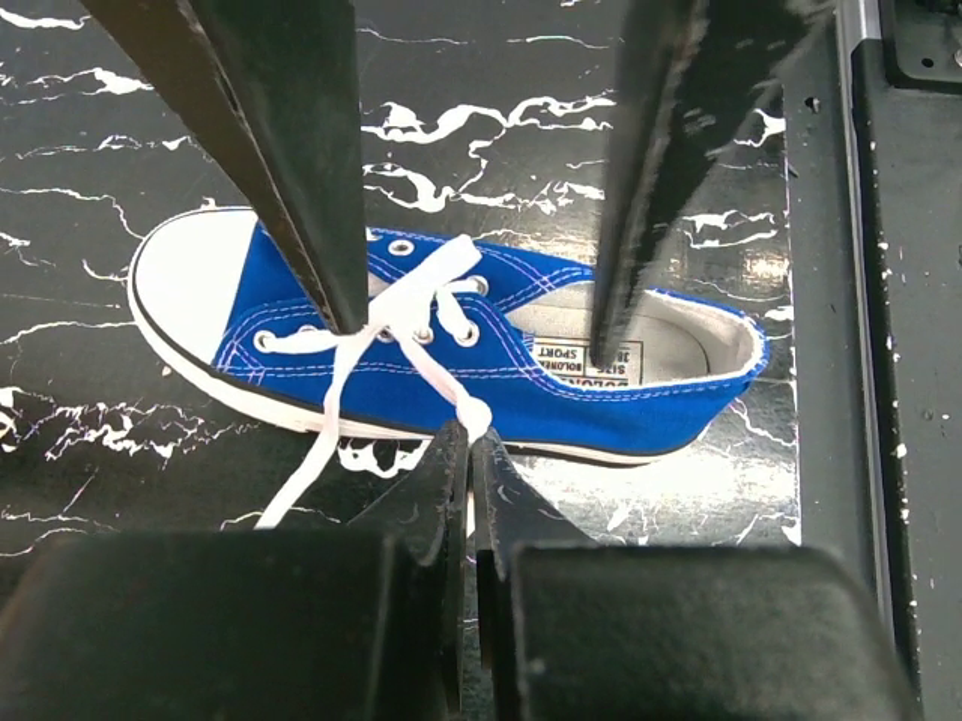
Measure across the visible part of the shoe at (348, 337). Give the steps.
Actual size ≈ 23.8 cm
Edges: (132, 310), (745, 388)
Size in pixels = √((745 - 132)² + (388 - 310)²) = 618 px
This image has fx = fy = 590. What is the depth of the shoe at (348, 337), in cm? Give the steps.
Depth = focal length · actual size / size in pixels = 590 · 23.8 / 618 = 22.7 cm
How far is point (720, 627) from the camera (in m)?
0.03
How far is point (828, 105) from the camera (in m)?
0.32
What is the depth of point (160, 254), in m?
0.24
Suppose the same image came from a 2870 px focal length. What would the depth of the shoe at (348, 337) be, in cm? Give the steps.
Depth = focal length · actual size / size in pixels = 2870 · 23.8 / 618 = 110.5 cm
